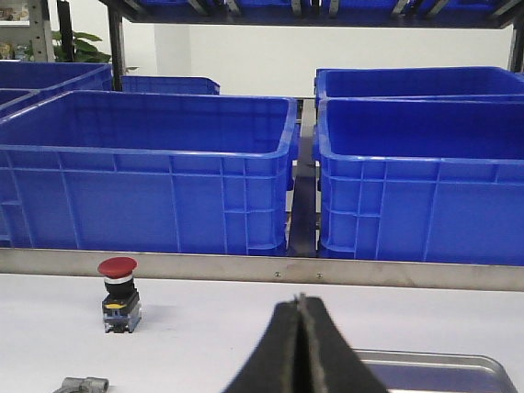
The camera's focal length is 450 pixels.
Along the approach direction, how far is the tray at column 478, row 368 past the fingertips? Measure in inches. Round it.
10
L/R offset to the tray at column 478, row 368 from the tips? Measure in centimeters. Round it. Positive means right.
+17
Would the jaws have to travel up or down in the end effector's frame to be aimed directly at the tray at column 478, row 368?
down
